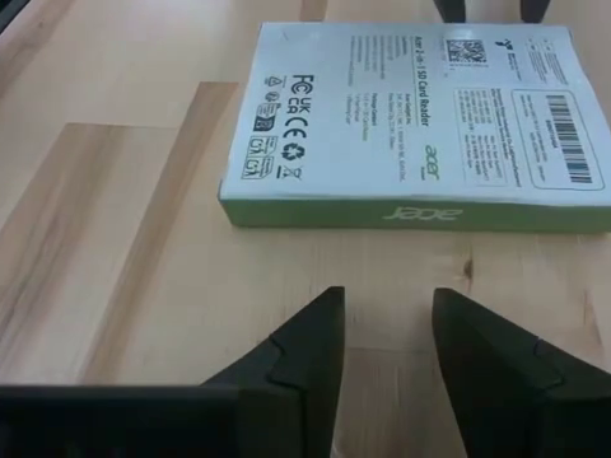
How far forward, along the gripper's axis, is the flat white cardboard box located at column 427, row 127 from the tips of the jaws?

0.025 m.

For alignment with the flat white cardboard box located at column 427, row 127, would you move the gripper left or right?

Right.

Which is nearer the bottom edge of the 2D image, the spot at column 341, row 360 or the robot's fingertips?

The spot at column 341, row 360.

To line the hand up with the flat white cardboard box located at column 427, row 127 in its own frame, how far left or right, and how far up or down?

0.011 m to the right; 0.042 m up.

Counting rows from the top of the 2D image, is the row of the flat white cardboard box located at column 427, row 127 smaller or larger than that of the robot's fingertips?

Smaller.

